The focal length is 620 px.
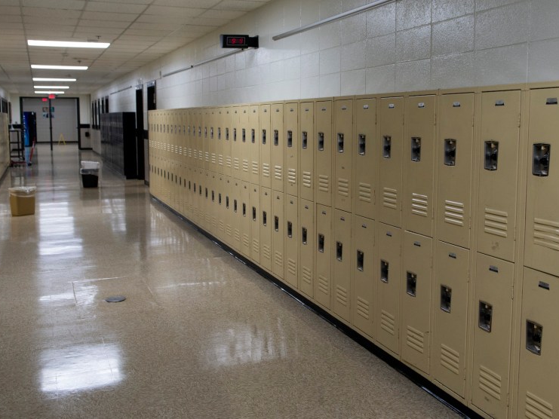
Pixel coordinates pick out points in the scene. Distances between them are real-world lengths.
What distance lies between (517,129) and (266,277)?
4200mm

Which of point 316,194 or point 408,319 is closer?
point 408,319

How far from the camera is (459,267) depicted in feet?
11.9

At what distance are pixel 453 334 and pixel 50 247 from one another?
6.49 metres

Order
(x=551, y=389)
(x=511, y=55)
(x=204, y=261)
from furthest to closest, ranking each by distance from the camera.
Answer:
(x=204, y=261) > (x=511, y=55) > (x=551, y=389)

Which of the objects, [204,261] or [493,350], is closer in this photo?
[493,350]

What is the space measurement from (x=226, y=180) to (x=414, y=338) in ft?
15.1

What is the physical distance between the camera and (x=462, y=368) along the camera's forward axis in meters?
3.62

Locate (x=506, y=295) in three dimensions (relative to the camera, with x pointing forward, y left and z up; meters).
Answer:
(3.26, -1.20, -0.45)

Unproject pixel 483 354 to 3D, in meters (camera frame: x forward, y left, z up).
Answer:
(3.45, -1.14, -0.81)

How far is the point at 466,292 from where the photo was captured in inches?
141

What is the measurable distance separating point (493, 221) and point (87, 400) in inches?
105

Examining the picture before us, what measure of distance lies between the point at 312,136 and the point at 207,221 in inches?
162

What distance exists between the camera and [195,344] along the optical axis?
4.90 metres

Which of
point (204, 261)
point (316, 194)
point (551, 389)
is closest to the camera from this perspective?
point (551, 389)

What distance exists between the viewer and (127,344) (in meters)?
4.94

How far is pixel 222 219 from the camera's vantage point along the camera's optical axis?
8525 mm

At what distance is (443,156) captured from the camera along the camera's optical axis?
3719 millimetres

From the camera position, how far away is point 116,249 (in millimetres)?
8575

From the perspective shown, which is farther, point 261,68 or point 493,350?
point 261,68

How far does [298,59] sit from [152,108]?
10295mm

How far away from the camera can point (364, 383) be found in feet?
13.6

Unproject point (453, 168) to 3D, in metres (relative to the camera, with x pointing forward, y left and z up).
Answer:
(3.63, -1.02, 0.24)
